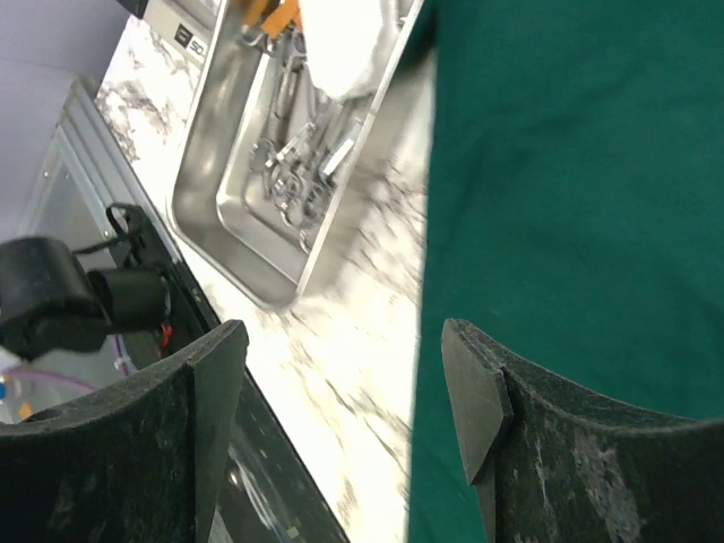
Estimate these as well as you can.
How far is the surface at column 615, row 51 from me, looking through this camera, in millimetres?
Approx. 212 millimetres.
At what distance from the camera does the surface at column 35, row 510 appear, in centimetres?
Approx. 5.5 centimetres.
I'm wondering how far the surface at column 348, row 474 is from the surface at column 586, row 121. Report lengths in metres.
Approx. 0.275 metres.
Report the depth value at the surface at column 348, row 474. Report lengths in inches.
Approx. 12.8 inches.
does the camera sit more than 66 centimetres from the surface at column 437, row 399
No.
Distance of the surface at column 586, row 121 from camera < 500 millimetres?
Yes.
